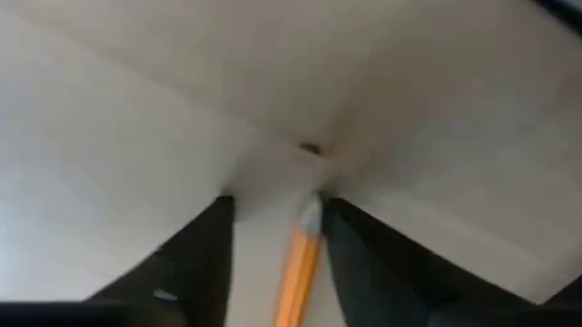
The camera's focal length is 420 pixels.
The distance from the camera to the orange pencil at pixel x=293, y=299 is 12.4 cm.
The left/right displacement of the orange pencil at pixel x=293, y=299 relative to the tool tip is 0.3 cm right.
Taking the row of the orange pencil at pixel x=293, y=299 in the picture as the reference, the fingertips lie above it.
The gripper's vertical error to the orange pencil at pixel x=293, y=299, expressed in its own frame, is 2.9 cm down.
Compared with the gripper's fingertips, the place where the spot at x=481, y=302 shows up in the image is lower.
